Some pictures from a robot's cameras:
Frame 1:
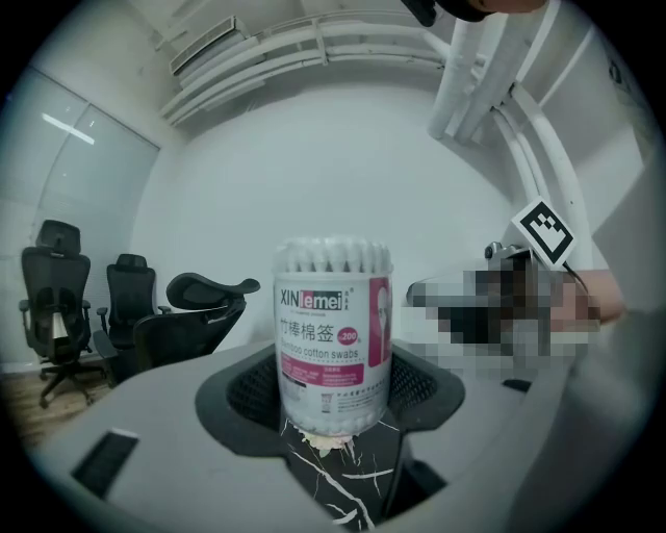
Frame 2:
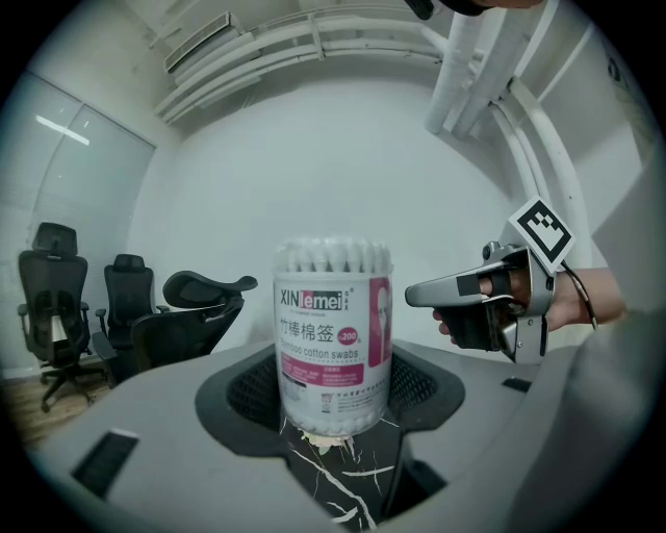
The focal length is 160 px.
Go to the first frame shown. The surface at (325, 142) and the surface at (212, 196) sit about 1020 millimeters from each other.
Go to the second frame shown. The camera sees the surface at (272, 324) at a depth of 855 millimeters.
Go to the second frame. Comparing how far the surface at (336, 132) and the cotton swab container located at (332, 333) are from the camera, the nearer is the cotton swab container located at (332, 333).
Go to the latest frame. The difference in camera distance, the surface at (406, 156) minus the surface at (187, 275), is 465 millimeters.
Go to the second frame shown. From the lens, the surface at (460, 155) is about 751 millimeters away.
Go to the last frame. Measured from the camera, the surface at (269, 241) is 907 millimeters away.
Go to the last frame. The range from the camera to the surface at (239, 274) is 925 millimeters.
